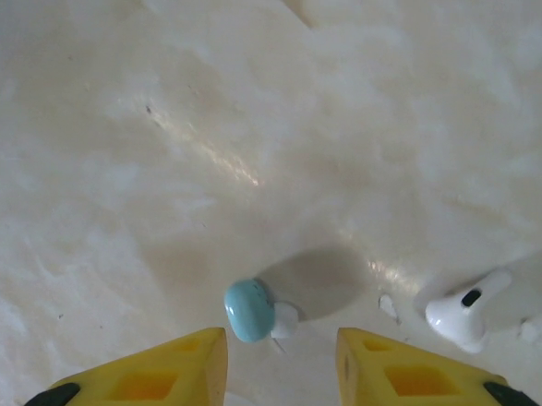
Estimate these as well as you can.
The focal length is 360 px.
<question>need distance the white earbud @ column 466, row 311 to the point at column 267, row 187</question>
<answer>7.8 cm.</answer>
<question>camera to the point at column 90, row 362 longer than camera to the white earbud @ column 466, row 311? Yes or no?</question>
<answer>Yes.</answer>
<question>In this picture, how far from the camera is the point at column 267, row 187?</question>
<answer>13.3 cm.</answer>
<question>How far are the point at column 180, row 305 and the point at column 381, row 73 from each other?</question>
<answer>11.3 cm.</answer>
<question>Depth to the point at column 381, row 73, please.</question>
<answer>13.0 cm.</answer>
<question>From this vantage point, how far off is the point at column 309, row 198?</question>
<answer>13.2 cm.</answer>
<question>From the camera's point of view, is the point at column 10, row 312 more than 6 cm away? Yes or no?</question>
<answer>Yes.</answer>
<question>Find the distance between the point at column 458, row 230 and the camera.</question>
<answer>12.8 cm.</answer>
